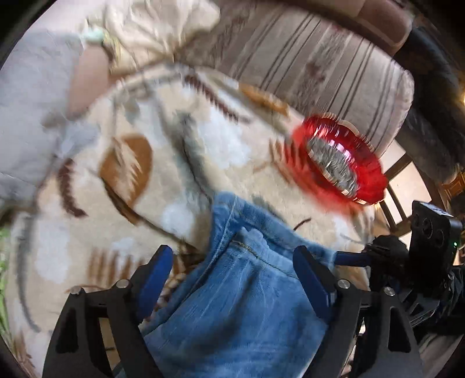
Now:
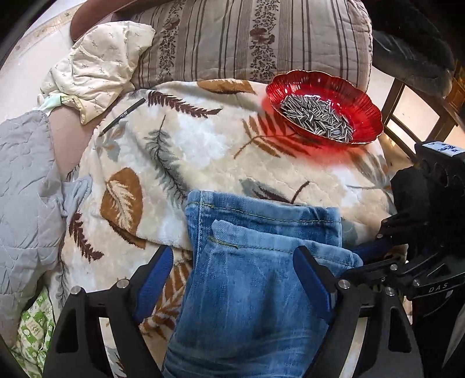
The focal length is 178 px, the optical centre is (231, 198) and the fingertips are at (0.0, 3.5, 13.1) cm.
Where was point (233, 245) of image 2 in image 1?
[256, 255]
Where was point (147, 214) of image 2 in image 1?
[152, 192]
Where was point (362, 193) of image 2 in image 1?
[350, 244]
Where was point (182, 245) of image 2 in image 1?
[186, 238]
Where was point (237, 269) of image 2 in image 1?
[247, 278]
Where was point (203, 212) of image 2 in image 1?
[233, 216]
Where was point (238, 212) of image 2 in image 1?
[260, 227]
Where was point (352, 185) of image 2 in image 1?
[345, 234]
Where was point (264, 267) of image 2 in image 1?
[264, 281]
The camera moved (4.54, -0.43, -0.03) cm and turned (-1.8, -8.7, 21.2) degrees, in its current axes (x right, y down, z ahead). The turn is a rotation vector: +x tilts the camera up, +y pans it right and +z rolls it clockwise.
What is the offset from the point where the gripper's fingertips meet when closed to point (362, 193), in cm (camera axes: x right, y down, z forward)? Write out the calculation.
Match in image 1: (350, 244)
Lens distortion: too large to triangulate
Depth by eye ≈ 18.6 cm
Right of the camera ≈ 17.1 cm
Down from the camera ≈ -0.7 cm
Offset = (right, down, depth) - fingertips = (17.1, -0.7, 18.6) - (0.0, 3.5, 13.1) = (17.1, -4.2, 5.5) cm
Between the fingers? no
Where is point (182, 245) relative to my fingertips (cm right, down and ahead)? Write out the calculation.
Match in image 1: (186, 238)
Lens distortion: small
Corrected for the turn = (186, 238) rotated by (1.8, 8.7, -21.2) degrees = (229, 240)
Shift in x = 229 - 182 = 47 px
Pixels from centre = 229 - 231 = -2 px
Depth = (focal length * move right - pixels from centre * move ahead) / shift = (178 * 4.54 - (-2) * (-0.03)) / 47 = (808.12 - 0.06) / 47 = 808.06 / 47 = 17.2 cm
Right of the camera ≈ -5.0 cm
Down from the camera ≈ 4.8 cm
Offset = (right, down, depth) - fingertips = (-5.0, 4.8, 17.2) - (0.0, 3.5, 13.1) = (-5.0, 1.3, 4.1) cm
Between the fingers? no
